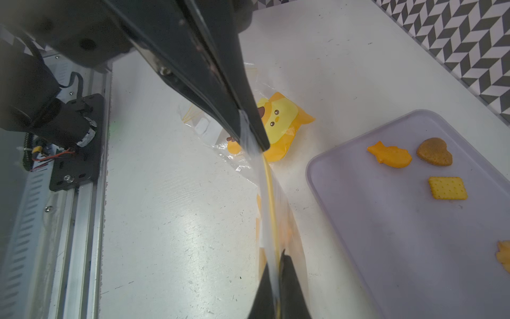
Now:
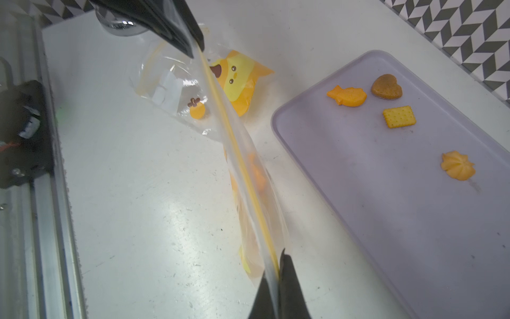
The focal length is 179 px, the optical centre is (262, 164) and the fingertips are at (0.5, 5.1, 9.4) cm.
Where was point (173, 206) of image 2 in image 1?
[197, 240]
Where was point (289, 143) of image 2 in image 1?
[322, 196]
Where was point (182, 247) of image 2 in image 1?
[198, 287]
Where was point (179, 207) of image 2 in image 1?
[202, 243]
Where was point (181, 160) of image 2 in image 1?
[212, 192]
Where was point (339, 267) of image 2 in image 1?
out of view
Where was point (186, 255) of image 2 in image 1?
[201, 298]
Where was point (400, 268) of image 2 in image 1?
out of view
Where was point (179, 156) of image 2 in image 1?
[210, 189]
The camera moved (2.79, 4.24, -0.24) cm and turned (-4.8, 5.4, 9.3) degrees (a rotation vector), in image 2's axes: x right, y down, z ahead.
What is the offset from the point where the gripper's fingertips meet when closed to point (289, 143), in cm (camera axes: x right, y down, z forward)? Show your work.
In image 1: (322, 196)
Lens distortion: small, but non-square pixels can throw off triangulation
Depth ≈ 30.3 cm
Right of the camera ≈ 4.7 cm
Down from the camera ≈ -3.2 cm
Offset = (right, down, depth) - fingertips = (4.7, -3.2, 30.3) - (0.5, 5.1, 9.4) = (4.2, -8.3, 20.9) cm
Between the fingers? no
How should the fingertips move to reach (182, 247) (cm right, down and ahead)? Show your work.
In image 1: (198, 287)
Lens distortion: small
With the camera's turn undone = (198, 287) rotated by (4.8, -5.4, -9.3) degrees = (202, 279)
Disparity in y = 279 - 247 = 32 px
Pixels from centre = 279 - 164 = 115 px
Depth = (focal length * move down - pixels from centre * move ahead) / disparity = (179 * 4.24 - 115 * (-0.24)) / 32 = (758.96 - (-27.6)) / 32 = 786.56 / 32 = 24.6 cm
Right of the camera ≈ -11.1 cm
Down from the camera ≈ 10.7 cm
Offset = (right, down, depth) - fingertips = (-11.1, 10.7, 24.6) - (0.5, 5.1, 9.4) = (-11.6, 5.6, 15.2) cm
Between the fingers? no
